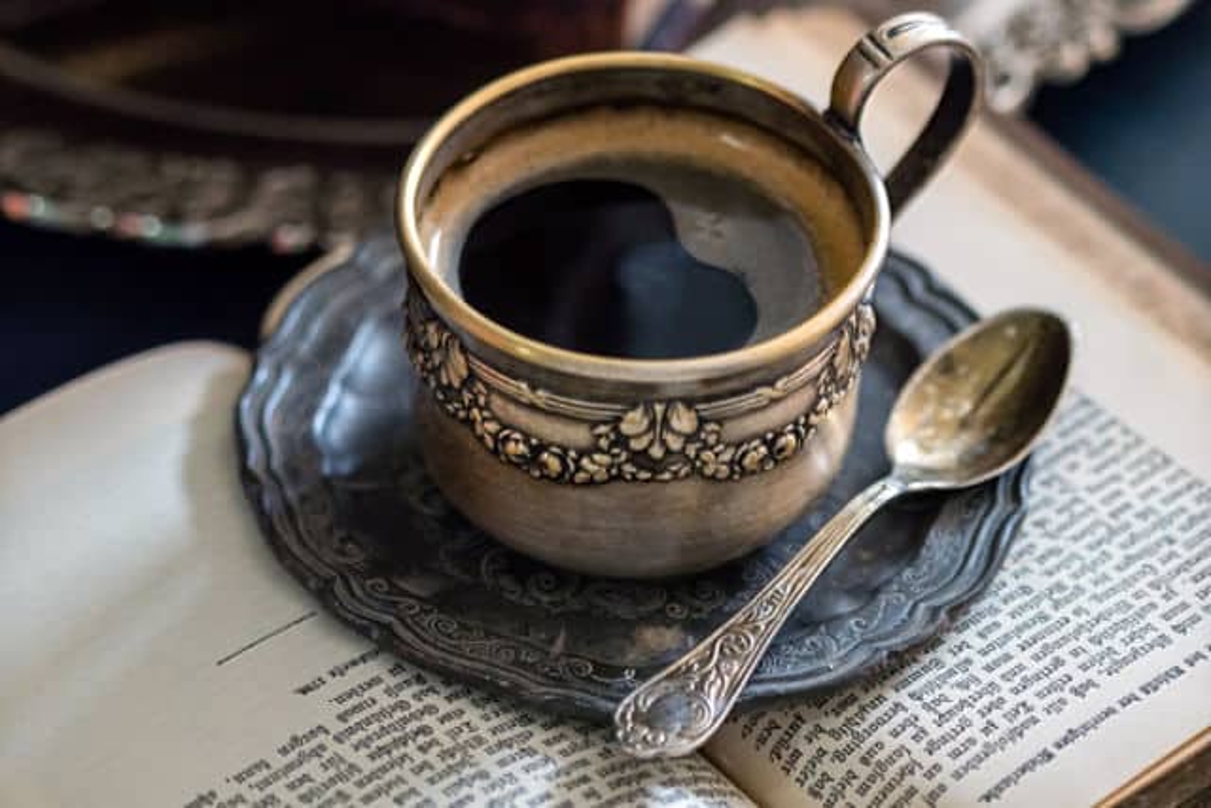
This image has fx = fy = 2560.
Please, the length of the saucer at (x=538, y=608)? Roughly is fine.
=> approximately 118 mm
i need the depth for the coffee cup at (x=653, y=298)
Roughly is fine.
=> approximately 397 mm
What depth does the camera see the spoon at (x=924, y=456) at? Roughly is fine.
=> approximately 414 mm
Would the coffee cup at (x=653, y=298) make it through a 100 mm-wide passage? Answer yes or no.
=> yes
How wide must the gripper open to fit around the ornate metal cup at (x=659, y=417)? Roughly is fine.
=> approximately 78 mm
